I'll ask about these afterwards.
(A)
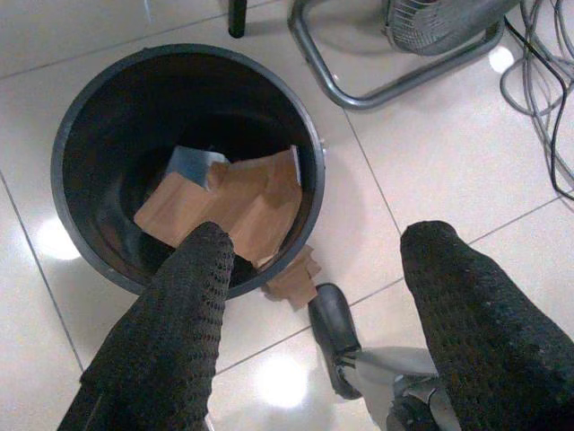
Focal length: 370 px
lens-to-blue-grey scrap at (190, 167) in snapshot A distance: 54.6 cm
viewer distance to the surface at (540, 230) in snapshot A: 73.5 cm
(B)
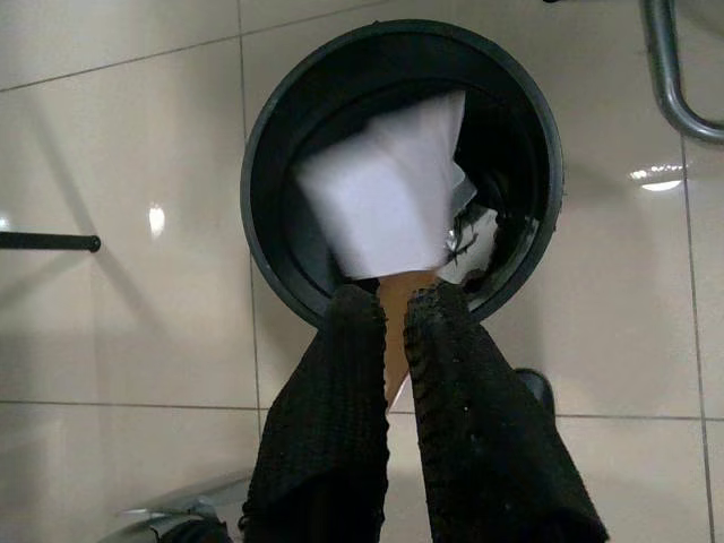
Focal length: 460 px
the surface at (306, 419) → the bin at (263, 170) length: 36.9 cm
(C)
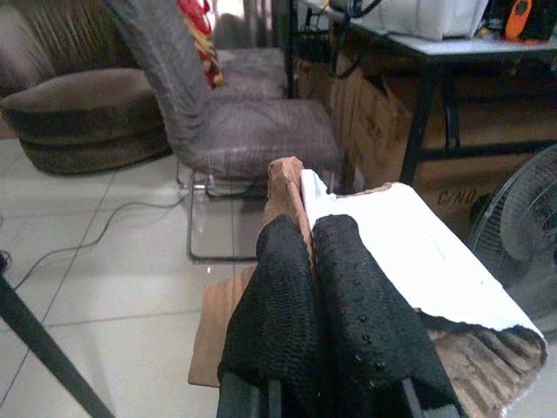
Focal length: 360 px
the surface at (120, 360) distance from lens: 92.8 cm
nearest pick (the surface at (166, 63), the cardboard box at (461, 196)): the surface at (166, 63)
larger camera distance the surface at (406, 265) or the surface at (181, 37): the surface at (181, 37)
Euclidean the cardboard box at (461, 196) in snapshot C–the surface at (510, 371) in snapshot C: 107.1 cm
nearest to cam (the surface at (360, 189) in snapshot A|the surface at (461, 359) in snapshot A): the surface at (461, 359) in snapshot A
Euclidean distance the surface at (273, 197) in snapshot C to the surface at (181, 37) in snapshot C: 109.8 cm
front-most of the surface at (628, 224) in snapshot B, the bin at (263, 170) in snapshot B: the bin at (263, 170) in snapshot B
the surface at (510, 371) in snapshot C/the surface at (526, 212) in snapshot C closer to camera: the surface at (510, 371) in snapshot C
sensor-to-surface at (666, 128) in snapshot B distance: 52.8 cm
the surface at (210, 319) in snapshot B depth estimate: 69.9 cm
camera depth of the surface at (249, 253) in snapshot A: 41.4 cm
